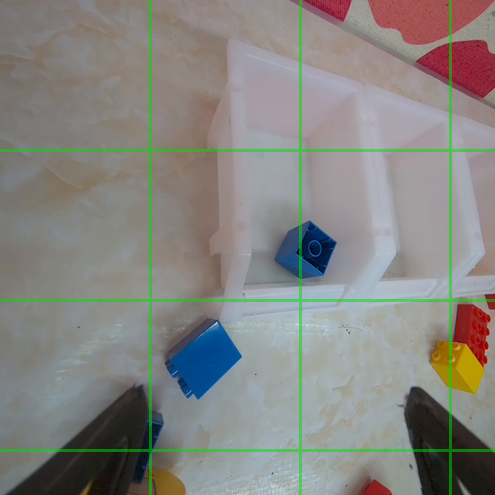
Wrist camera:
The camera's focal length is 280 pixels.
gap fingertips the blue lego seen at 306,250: 14.7cm
